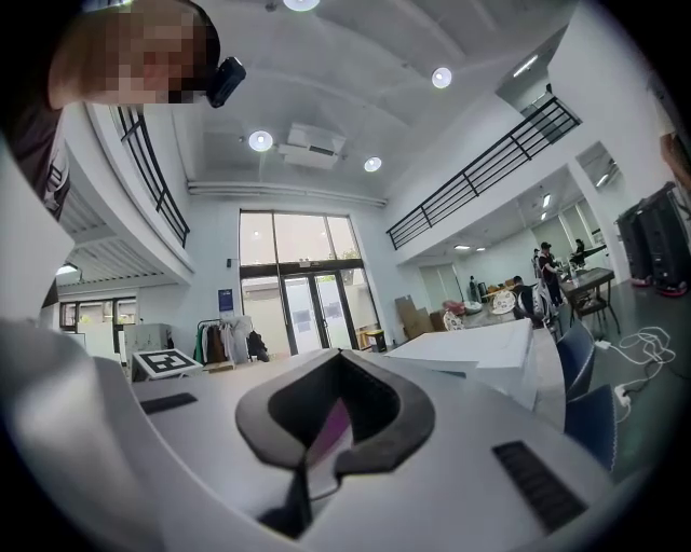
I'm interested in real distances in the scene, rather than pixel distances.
Straight-line distance, the spot at <383, 308> to the spot at <422, 219>: 2.93 meters.
Between the spot at <231, 327> and the spot at <333, 137>, the one closer to the camera is the spot at <231, 327>.
The distance from the camera to the spot at <392, 289> comes out to 5.11 meters.
The spot at <213, 219> and the spot at <231, 327> sit about 2.74 meters from each other.
Looking through the camera, the spot at <486, 219> is about 3.20 meters away.
The spot at <383, 308> and the spot at <213, 219> differ in depth, and the closer of them is the spot at <213, 219>.
